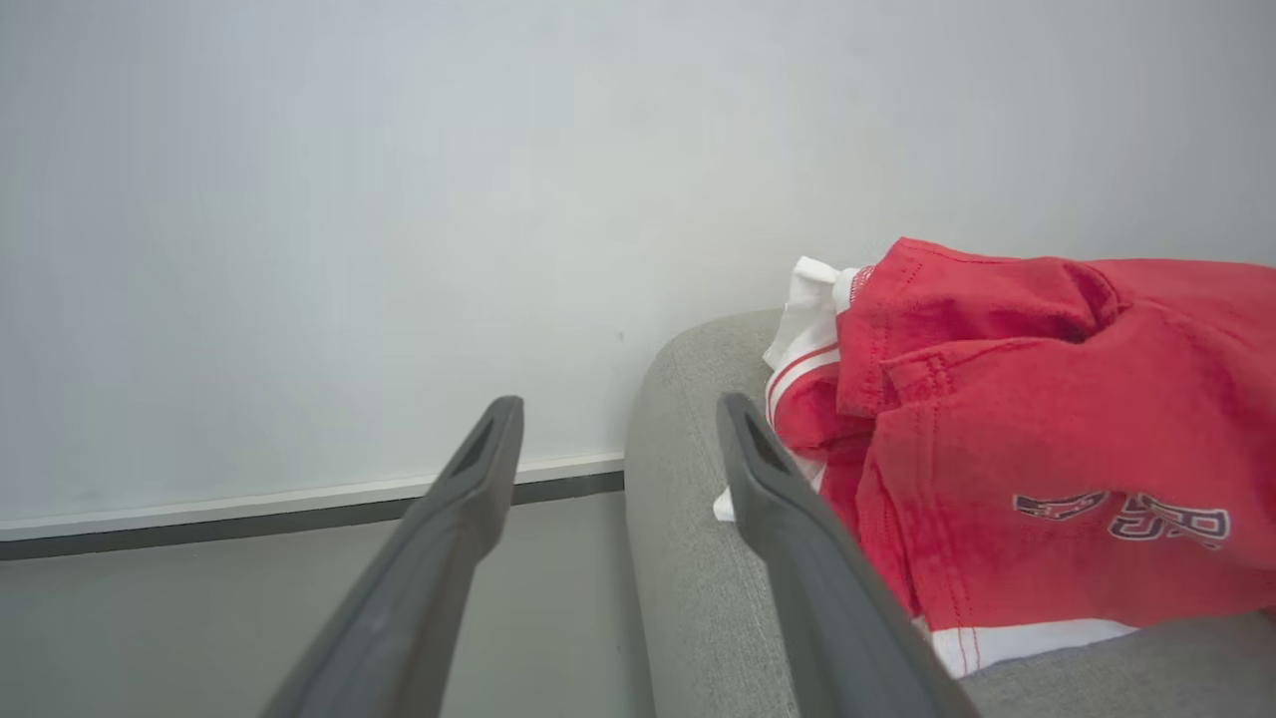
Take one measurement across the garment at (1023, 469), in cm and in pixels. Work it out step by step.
Actual size: about 14.7 cm
Edges: (1023, 259), (1023, 655)
Size in pixels = 655 - 259 = 396 px
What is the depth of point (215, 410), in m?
0.54
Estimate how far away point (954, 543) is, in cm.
18.2
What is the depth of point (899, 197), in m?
0.52
